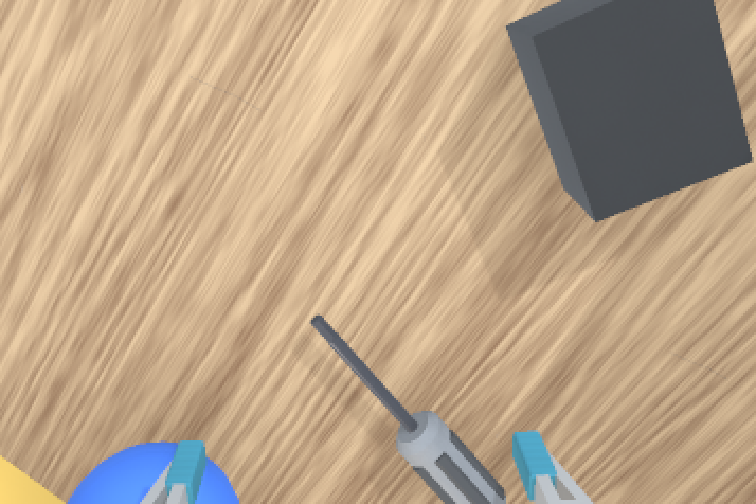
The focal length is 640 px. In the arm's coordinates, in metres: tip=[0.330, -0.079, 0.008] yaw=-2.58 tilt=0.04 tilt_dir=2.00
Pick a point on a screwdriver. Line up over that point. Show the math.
Screwdriver: at (430, 447)
Where the gripper would land: (353, 321)
Gap right in the picture: about 0.026 m
Gap up in the picture: about -0.041 m
Picture right, in the arm's axes = (cos(yaw), sin(yaw)) = (cos(-2.58), sin(-2.58)) = (-0.846, -0.533)
Picture up, in the arm's axes = (-sin(yaw), cos(yaw)) = (0.533, -0.846)
Move = gap right * picture right + gap up * picture up = 0.026 * (-0.846, -0.533) + (-0.041) * (0.533, -0.846) = (-0.044, 0.021) m
Target = tip + move = (0.330, -0.079) + (-0.044, 0.021) = (0.286, -0.058) m
Distance to move = sqrt((-0.044)^2 + 0.021^2) = 0.049 m
Lined up to begin with (within 0.02 m)? 0.049 >= 0.02, so no
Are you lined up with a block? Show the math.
Block: at (634, 87)
Where the gripper would land: (353, 321)
Gap right in the picture: about 0.080 m
Gap up in the picture: about 0.090 m
Picture right, in the arm's axes = (cos(yaw), sin(yaw)) = (cos(-2.58), sin(-2.58)) = (-0.846, -0.533)
Picture up, in the arm's axes = (-sin(yaw), cos(yaw)) = (0.533, -0.846)
Move = gap right * picture right + gap up * picture up = 0.080 * (-0.846, -0.533) + 0.090 * (0.533, -0.846) = (-0.020, -0.119) m
Target = tip + move = (0.330, -0.079) + (-0.020, -0.119) = (0.310, -0.198) m
Distance to move = sqrt((-0.020)^2 + (-0.119)^2) = 0.121 m
Lined up (within 0.02 m)? 0.121 >= 0.02, so no
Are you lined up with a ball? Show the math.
Ball: at (121, 494)
Where the gripper would land: (353, 321)
Gap right in the picture: about -0.080 m
Gap up in the picture: about -0.037 m
Picture right, in the arm's axes = (cos(yaw), sin(yaw)) = (cos(-2.58), sin(-2.58)) = (-0.846, -0.533)
Picture up, in the arm's axes = (-sin(yaw), cos(yaw)) = (0.533, -0.846)
Move = gap right * picture right + gap up * picture up = -0.080 * (-0.846, -0.533) + (-0.037) * (0.533, -0.846) = (0.048, 0.074) m
Target = tip + move = (0.330, -0.079) + (0.048, 0.074) = (0.378, -0.005) m
Distance to move = sqrt(0.048^2 + 0.074^2) = 0.088 m
Lined up (within 0.02 m)? 0.088 >= 0.02, so no
